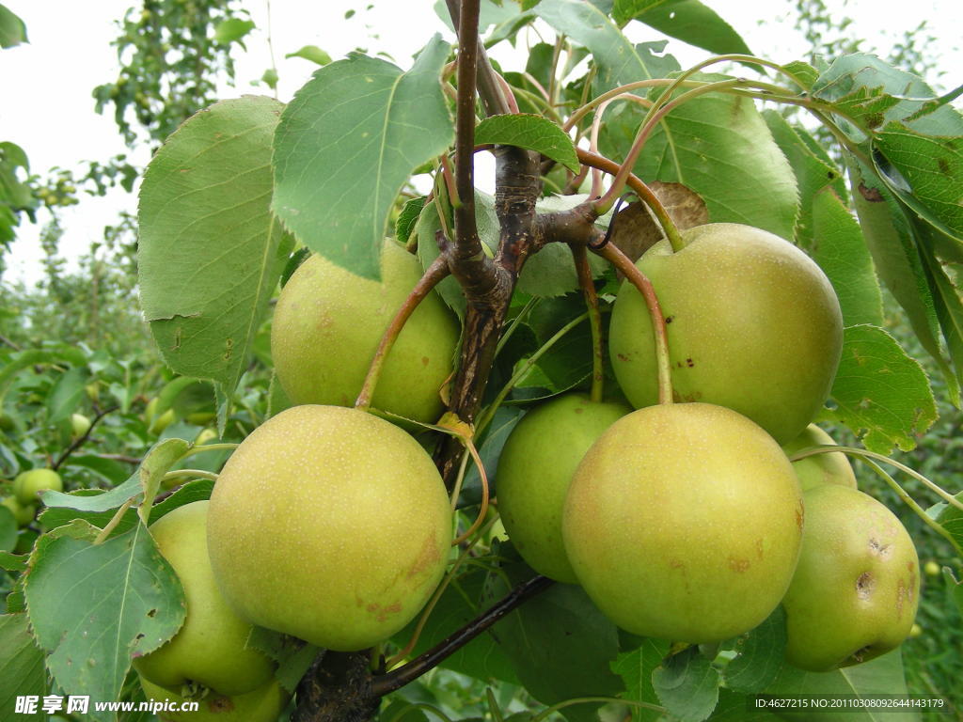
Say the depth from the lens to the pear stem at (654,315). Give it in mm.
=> 347mm
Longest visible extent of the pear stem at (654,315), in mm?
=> 53mm
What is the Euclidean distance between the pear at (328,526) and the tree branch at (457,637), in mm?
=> 101mm
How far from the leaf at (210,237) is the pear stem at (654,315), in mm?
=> 151mm
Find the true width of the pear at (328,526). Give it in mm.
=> 69mm
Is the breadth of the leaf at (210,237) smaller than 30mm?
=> no
